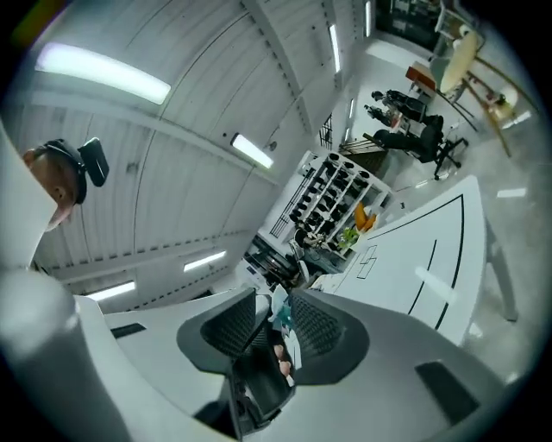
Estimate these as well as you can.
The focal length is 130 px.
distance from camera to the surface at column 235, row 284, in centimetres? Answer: 432.4
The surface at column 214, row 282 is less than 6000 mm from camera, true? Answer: Yes
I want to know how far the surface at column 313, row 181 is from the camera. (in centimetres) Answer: 301.4
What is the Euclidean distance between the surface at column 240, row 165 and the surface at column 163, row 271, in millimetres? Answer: 2704
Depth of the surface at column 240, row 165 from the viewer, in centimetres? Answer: 214.9
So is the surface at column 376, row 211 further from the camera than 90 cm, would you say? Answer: Yes
